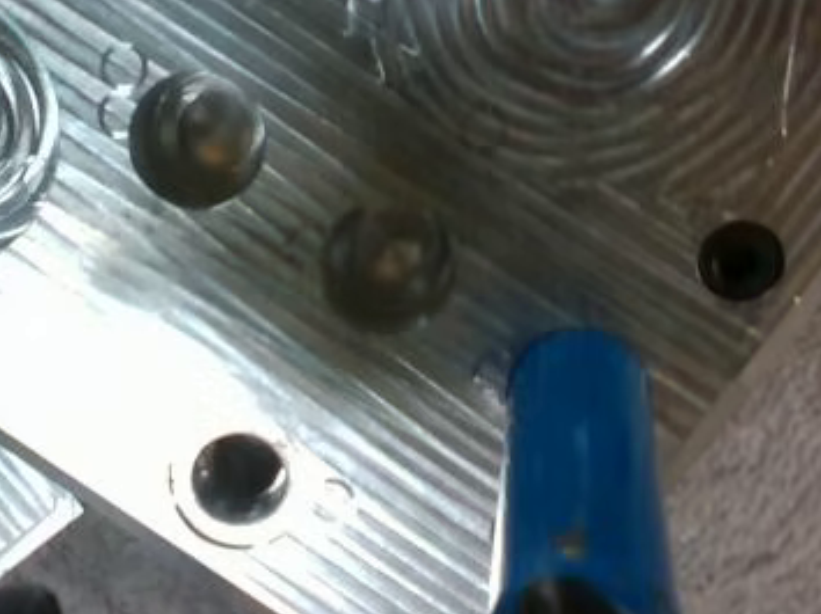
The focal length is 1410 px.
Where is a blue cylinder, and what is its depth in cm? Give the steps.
Pixel: (578, 492)
Endpoints: (499, 516), (659, 493)
Size in the image = sqrt((659 - 499)^2 + (516 - 493)^2) = 162 px
True size: about 1.8 cm
Distance = focal length * true size / size in the image = 1410 * 1.8 / 162 = 15.7 cm
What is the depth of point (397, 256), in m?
0.190
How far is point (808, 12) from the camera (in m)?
0.179
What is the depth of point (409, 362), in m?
0.192
